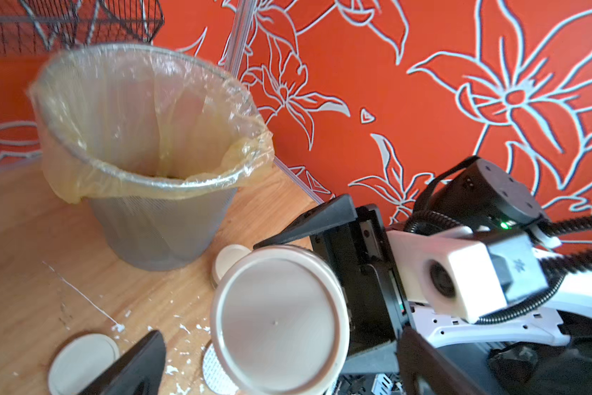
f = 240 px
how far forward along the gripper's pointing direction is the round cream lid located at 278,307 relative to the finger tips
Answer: That'd be 0.029 meters.
